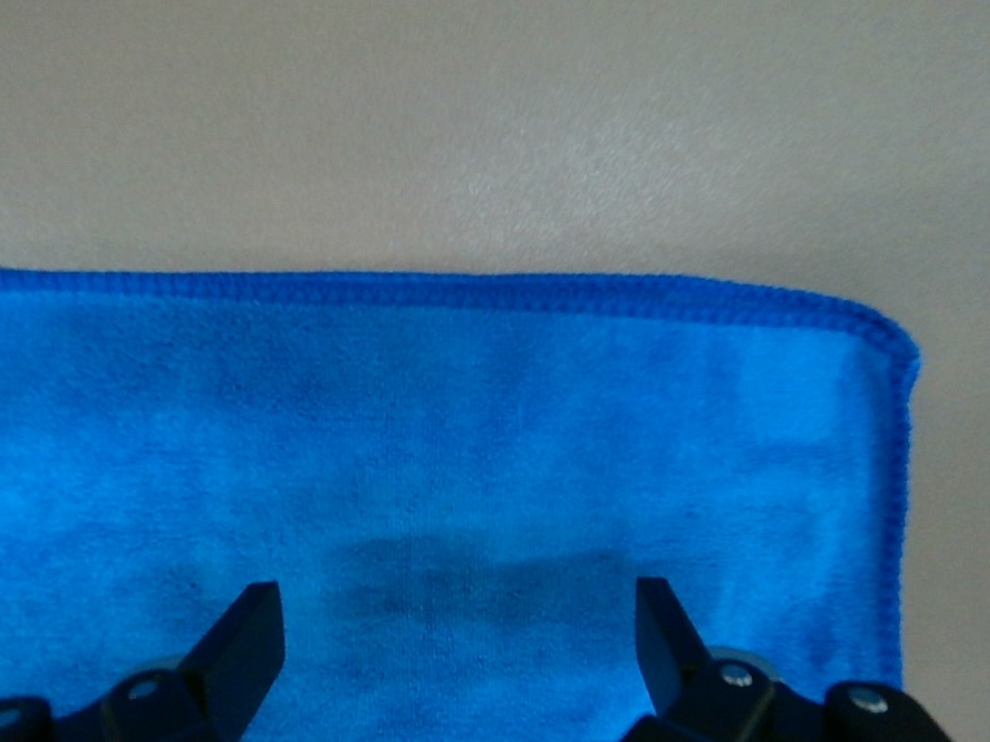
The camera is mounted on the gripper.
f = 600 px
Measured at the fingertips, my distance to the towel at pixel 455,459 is 37 mm.
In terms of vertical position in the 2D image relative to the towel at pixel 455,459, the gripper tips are further down.
